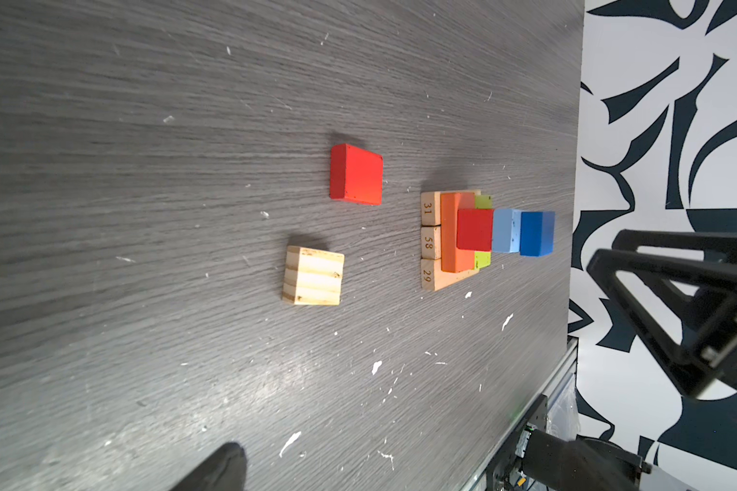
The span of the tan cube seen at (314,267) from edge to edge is 32 mm.
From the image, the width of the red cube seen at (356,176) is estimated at 33 mm.
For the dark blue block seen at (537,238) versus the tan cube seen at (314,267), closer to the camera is the tan cube.
